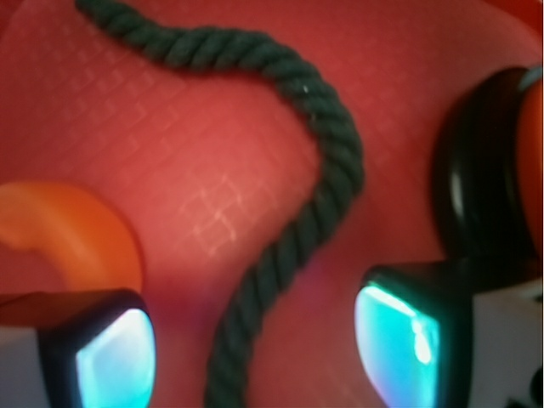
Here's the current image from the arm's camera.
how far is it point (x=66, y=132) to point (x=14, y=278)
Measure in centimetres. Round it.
Roughly 6 cm
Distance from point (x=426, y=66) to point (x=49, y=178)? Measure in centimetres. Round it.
Roughly 15 cm
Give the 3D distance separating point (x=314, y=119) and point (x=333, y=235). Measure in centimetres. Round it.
Roughly 4 cm
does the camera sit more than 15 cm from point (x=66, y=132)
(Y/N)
N
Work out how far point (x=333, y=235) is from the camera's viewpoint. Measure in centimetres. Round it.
Roughly 10 cm
